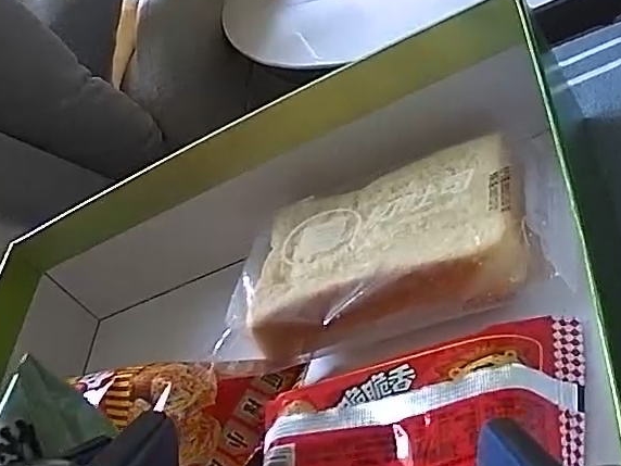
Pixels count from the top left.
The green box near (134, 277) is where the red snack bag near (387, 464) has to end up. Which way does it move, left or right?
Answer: left
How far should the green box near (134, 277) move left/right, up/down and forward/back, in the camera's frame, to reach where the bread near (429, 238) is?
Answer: right 128 millimetres / up 19 millimetres / back 120 millimetres
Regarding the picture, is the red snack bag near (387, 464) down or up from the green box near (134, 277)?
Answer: down
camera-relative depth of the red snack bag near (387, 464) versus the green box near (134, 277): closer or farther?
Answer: closer
